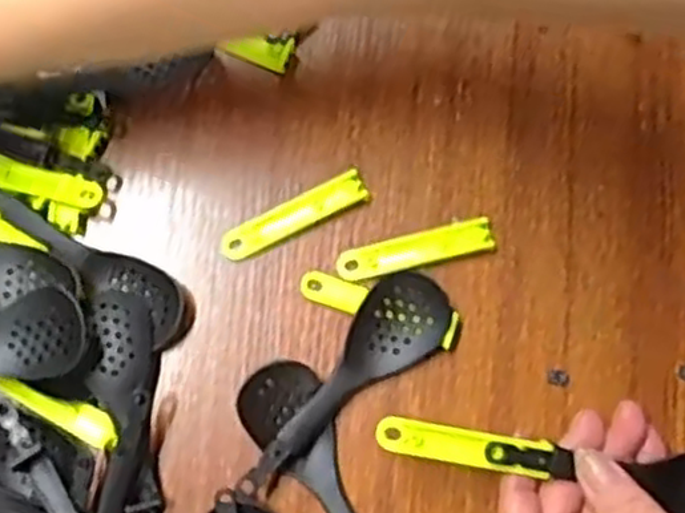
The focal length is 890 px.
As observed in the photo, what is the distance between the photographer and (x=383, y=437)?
0.392 meters

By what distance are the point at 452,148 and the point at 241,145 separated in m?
0.108

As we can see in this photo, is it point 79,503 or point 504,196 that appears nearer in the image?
point 79,503

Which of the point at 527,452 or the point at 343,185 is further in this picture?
the point at 343,185

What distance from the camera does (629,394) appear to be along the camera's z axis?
432 mm

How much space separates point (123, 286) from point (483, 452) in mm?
185

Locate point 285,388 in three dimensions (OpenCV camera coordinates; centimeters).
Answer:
(-2.7, 6.3, 42.2)

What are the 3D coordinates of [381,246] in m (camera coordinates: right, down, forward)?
(0.019, -0.005, 0.435)

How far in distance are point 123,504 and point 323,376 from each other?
0.357 feet

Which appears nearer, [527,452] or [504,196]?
[527,452]

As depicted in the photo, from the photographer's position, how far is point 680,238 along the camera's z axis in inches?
17.61

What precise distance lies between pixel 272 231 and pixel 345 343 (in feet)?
0.215

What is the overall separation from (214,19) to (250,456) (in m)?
0.203

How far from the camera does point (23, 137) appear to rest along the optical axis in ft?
1.414

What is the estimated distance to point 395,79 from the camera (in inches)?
17.95

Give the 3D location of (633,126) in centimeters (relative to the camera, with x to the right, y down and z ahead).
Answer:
(14.8, -6.6, 45.6)

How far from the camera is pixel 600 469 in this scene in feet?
1.277

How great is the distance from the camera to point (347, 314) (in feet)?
1.421

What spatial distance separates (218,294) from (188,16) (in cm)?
14.7

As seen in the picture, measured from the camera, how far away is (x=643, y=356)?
43.6cm

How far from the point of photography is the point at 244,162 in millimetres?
451
